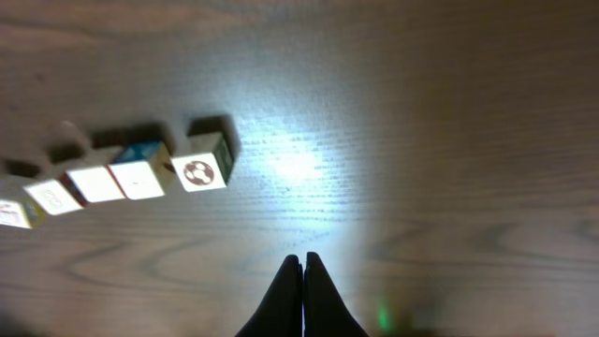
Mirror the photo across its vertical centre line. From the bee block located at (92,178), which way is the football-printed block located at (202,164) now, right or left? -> left
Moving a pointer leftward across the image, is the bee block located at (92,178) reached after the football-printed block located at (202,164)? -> yes
